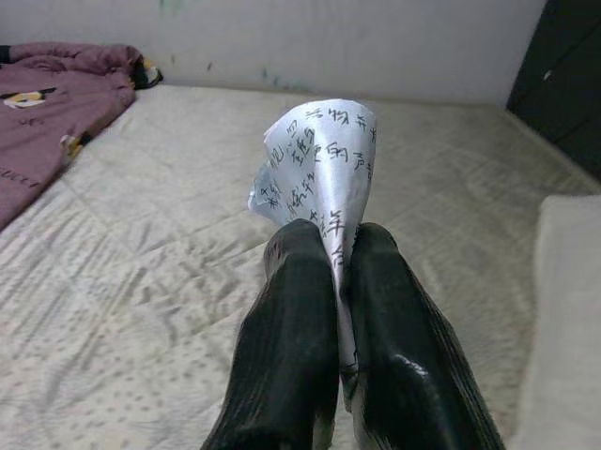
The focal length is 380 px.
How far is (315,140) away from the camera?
0.09 metres

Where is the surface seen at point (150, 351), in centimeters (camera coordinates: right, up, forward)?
(-18.1, -15.5, 46.2)

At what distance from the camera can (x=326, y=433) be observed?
6.5 cm

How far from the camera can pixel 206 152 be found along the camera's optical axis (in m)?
0.88

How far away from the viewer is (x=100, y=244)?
1.998 ft

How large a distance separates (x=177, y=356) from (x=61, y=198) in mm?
438

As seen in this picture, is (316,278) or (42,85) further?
(42,85)

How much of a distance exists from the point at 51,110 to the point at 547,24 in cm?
134.1

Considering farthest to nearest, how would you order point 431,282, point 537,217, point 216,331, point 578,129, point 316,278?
point 578,129, point 537,217, point 431,282, point 216,331, point 316,278

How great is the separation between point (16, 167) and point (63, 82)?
0.45 m

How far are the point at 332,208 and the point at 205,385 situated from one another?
1.352 feet

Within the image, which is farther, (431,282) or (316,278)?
(431,282)

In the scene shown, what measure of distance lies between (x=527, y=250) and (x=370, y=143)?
2.306 ft

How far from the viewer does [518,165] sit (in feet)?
3.07

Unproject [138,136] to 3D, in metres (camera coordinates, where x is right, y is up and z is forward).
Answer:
(-0.393, 0.212, 0.925)

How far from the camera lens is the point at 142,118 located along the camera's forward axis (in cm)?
100.6

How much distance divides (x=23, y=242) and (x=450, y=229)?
2.381ft

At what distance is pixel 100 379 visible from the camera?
431 mm

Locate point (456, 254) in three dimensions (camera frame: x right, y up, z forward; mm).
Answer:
(268, -53, 652)

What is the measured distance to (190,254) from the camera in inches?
23.77

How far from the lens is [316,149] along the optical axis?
9.1 cm

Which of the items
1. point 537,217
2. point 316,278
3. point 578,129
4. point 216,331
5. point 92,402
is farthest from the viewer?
point 578,129

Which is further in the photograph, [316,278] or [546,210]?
[546,210]
